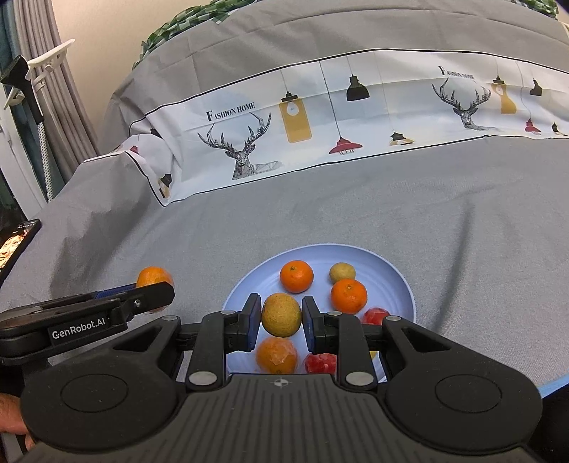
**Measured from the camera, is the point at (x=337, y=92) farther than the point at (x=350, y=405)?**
Yep

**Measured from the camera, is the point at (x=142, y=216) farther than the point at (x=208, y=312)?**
Yep

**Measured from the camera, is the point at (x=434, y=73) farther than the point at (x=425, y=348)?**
Yep

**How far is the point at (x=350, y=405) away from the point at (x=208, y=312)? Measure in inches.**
11.7

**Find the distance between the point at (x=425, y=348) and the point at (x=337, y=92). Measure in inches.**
25.1

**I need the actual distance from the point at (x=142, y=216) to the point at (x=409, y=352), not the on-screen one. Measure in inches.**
23.4

